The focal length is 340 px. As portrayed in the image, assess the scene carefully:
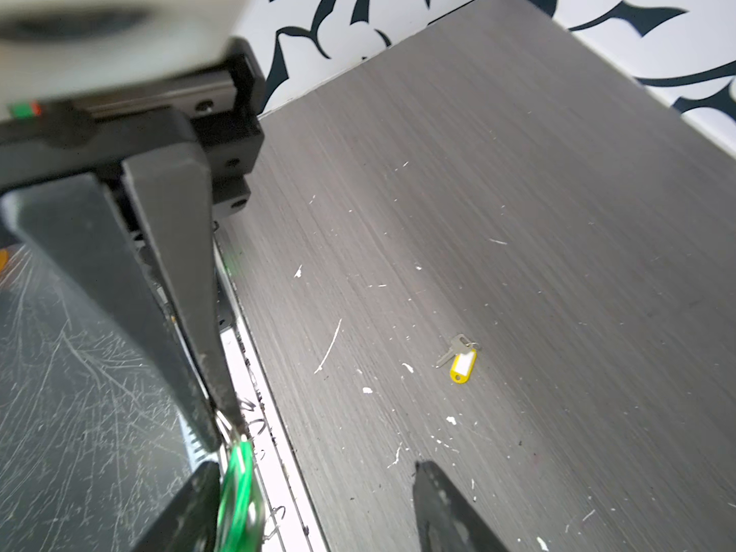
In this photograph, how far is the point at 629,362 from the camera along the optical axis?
45.4cm

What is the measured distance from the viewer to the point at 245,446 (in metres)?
0.094

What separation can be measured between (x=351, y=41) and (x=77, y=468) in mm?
840

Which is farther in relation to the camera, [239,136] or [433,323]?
[433,323]

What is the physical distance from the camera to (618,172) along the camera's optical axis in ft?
1.828

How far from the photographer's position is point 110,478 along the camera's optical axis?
40.8 cm

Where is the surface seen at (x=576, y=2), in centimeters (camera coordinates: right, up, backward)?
(36.0, 45.1, -67.2)

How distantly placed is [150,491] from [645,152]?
2.692ft

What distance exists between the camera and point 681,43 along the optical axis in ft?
1.909

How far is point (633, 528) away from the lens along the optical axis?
15.39 inches

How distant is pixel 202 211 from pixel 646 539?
20.23 inches

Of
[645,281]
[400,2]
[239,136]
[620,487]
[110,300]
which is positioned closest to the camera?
[110,300]

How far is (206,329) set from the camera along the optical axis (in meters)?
0.094

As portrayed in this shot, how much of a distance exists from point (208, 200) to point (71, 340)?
0.592 metres

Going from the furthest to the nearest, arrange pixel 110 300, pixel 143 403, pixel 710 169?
pixel 710 169, pixel 143 403, pixel 110 300

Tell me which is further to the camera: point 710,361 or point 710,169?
point 710,169

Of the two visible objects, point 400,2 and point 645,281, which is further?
point 400,2

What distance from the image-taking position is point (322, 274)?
0.514m

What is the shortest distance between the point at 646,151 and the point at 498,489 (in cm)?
49.9

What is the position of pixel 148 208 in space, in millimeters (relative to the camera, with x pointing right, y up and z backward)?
(-57, 16, -82)

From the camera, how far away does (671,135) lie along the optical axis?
0.578 m

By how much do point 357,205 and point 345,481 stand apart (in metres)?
0.369

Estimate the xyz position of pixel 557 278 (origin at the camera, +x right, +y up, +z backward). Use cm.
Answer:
(24.6, -0.4, -49.7)
